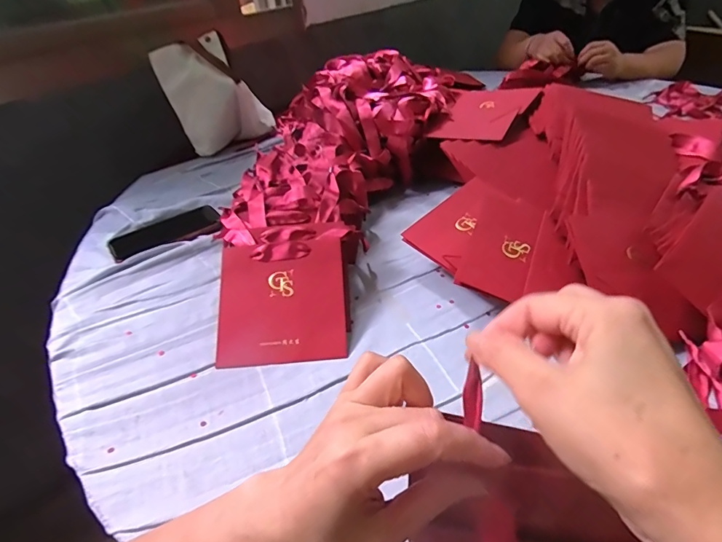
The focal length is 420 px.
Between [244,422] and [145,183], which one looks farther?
[145,183]

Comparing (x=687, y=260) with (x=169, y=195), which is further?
(x=169, y=195)

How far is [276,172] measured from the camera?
617mm

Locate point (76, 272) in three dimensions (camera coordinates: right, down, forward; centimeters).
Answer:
(-39.7, 0.3, 58.6)

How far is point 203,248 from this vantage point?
607 millimetres

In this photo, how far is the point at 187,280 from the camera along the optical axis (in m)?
0.557

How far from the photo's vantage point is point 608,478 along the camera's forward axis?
0.447 ft

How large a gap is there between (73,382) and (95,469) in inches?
4.59

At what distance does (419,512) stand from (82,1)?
0.999 meters

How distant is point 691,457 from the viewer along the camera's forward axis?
0.128m

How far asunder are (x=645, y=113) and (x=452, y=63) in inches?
42.39

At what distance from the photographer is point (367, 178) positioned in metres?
0.678

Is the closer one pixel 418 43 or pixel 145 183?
pixel 145 183

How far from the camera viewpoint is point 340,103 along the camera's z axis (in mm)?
690

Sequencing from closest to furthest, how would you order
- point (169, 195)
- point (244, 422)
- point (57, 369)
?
1. point (244, 422)
2. point (57, 369)
3. point (169, 195)

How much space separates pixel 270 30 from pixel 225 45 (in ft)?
0.681

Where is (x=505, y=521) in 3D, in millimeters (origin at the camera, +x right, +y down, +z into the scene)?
(71, 123, 206)

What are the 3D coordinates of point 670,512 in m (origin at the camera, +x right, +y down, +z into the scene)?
(0.093, 0.072, 0.125)

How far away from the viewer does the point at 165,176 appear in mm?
824

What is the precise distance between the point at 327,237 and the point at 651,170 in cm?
42.0

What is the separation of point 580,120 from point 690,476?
53.4cm

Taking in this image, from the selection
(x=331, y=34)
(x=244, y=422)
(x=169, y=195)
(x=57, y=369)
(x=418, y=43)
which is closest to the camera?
(x=244, y=422)

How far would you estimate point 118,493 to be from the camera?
34.5 cm
